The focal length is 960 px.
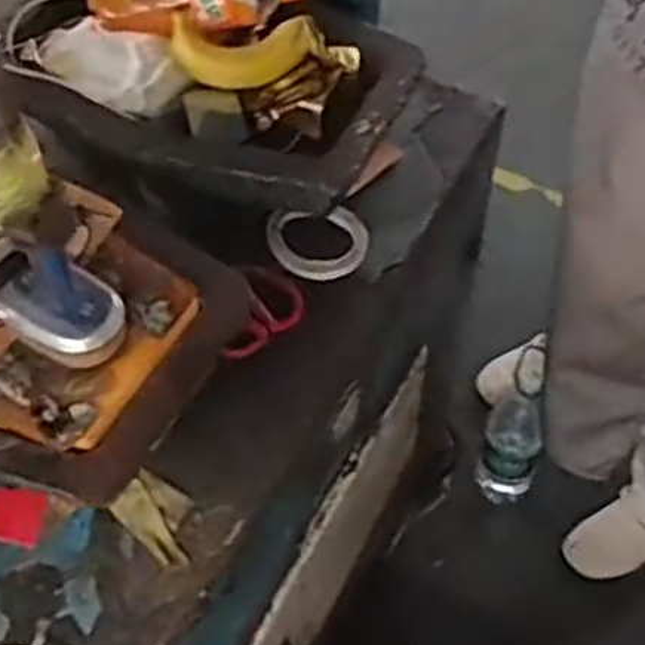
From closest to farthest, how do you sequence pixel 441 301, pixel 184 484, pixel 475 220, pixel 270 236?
pixel 184 484 < pixel 270 236 < pixel 475 220 < pixel 441 301

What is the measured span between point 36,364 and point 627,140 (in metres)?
0.64

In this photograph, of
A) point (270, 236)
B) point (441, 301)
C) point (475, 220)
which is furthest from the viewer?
point (441, 301)

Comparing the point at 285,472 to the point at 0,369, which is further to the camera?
the point at 285,472

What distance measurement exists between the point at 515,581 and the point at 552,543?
0.291 feet

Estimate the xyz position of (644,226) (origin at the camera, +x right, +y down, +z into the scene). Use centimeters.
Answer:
(34.7, -10.5, 104.9)

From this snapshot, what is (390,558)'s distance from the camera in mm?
1599

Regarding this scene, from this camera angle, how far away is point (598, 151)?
1057mm

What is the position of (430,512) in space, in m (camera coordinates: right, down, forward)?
(0.179, 0.313, 1.619)

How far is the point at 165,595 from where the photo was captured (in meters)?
0.79

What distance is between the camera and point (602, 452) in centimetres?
135.0

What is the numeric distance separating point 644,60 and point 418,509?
2.895 feet

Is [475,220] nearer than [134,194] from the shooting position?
No

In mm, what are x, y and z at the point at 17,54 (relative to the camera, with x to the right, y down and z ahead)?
(-299, -263, 927)

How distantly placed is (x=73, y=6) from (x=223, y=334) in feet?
1.30

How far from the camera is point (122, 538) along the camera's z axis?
32.04 inches

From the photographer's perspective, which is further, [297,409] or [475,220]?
[475,220]

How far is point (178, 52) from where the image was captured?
0.93 m

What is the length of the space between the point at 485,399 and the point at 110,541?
3.680 ft

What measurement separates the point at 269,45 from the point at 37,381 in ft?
1.44

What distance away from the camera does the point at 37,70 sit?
35.62 inches

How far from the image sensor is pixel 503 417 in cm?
156.3

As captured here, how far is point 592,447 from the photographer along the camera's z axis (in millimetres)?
1351
